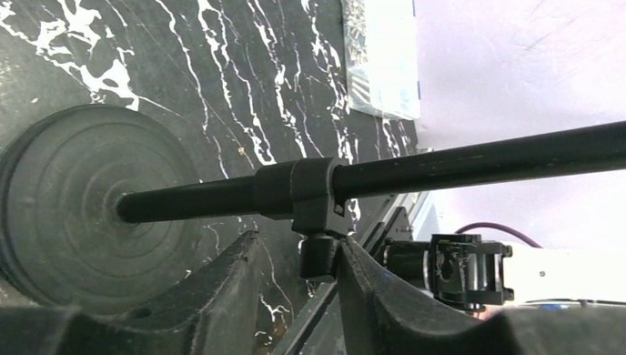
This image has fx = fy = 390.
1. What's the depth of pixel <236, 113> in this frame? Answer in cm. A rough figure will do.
31
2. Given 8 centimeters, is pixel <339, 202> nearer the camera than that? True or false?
false
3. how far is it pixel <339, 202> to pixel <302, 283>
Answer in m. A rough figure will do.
0.25
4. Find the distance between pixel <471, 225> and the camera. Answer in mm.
754
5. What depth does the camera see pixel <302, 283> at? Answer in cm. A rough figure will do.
37
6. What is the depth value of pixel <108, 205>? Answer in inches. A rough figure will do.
8
